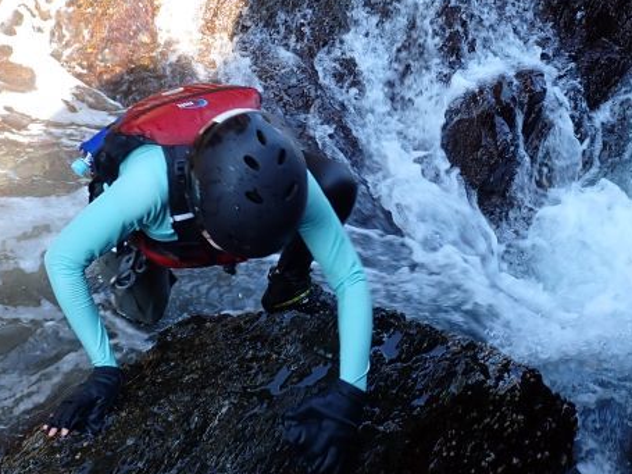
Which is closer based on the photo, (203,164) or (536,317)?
(203,164)

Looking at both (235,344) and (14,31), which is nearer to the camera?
(235,344)

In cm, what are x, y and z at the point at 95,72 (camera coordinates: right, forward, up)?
(-193, 704, 145)

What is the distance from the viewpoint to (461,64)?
20.9ft

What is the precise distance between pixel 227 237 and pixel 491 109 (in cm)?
375

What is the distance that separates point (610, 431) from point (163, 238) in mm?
2802

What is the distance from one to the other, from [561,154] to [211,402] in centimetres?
390

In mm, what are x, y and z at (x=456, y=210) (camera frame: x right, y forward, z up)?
(1130, 6200, 212)

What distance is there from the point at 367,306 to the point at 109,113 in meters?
4.22

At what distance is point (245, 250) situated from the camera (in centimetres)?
309

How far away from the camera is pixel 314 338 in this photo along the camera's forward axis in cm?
392

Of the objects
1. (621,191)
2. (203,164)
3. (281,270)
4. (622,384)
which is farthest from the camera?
(621,191)

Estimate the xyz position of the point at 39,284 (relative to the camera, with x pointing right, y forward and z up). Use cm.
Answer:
(-192, 571, -32)

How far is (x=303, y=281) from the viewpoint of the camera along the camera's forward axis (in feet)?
12.9

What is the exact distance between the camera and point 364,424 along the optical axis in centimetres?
358

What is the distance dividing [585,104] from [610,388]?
106 inches

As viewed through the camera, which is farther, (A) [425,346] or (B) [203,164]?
(A) [425,346]

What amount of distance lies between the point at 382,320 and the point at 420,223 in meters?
2.22

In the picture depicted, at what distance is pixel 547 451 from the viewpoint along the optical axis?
3.98m

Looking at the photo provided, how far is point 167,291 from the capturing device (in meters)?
4.55

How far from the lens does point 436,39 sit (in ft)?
21.0

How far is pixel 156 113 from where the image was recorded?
349cm

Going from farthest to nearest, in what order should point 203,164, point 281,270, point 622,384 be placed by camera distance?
point 622,384
point 281,270
point 203,164
